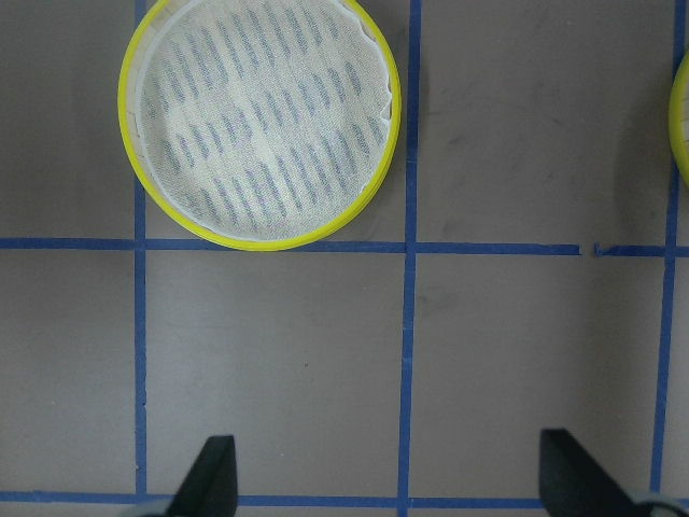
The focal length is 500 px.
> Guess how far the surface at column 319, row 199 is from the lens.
I'd say 42.3 cm.
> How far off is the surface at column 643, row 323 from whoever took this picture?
Roughly 45.8 cm from the viewpoint.
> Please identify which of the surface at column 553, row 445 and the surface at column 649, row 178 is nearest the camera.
Pretty sure it's the surface at column 553, row 445.
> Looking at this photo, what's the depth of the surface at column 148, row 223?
About 44.9 cm from the camera.
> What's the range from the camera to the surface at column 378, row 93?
Roughly 41.1 cm.
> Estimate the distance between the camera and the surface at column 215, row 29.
Somewhere near 41.1 cm.
